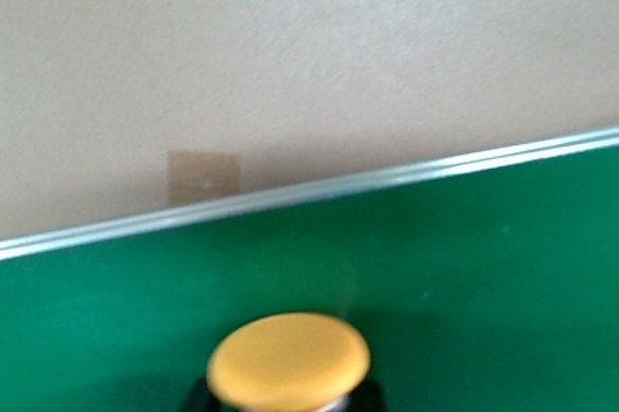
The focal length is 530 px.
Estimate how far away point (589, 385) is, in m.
0.147
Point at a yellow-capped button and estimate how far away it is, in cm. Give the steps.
Location: (289, 363)
Edges: (208, 365), (367, 365)
Span in pixels = 367 - 208 = 159 px
True span ≈ 4.0 cm
Depth = focal length · true span / span in pixels = 530 · 4.0 / 159 = 13.3 cm
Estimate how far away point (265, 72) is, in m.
0.201
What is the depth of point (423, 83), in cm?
19.9
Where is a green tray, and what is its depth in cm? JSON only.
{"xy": [548, 295], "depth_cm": 14.1}
